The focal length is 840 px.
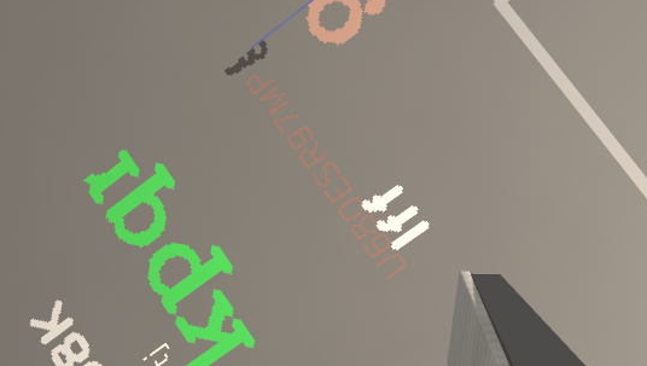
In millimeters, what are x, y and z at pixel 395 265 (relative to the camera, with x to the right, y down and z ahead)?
(24, 28, 286)

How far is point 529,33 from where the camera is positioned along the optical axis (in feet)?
0.923

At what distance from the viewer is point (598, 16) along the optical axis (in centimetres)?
27.8

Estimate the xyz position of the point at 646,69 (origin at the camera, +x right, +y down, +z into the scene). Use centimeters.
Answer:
(10.2, -3.6, 27.6)

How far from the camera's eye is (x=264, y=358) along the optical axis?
0.292 metres

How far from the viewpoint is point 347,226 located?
0.947ft

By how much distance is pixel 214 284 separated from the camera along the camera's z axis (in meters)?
0.295

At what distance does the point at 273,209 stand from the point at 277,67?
0.050 meters

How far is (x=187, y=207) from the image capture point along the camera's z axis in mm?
297

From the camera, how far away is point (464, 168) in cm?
28.3

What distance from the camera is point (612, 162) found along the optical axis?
27.6 cm

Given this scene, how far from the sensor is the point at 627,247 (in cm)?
27.5

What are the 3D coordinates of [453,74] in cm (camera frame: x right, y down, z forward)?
(4.3, -3.6, 28.5)
